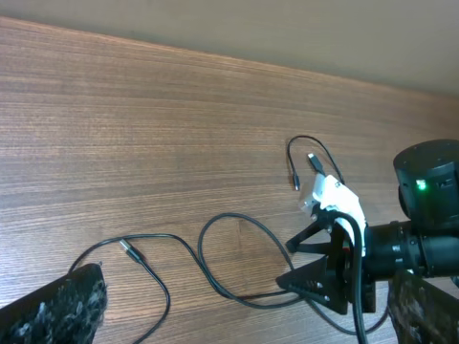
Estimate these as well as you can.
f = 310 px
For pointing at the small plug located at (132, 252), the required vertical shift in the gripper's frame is down.
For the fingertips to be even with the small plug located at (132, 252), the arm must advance 19.6 cm.
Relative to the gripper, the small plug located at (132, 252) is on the left.
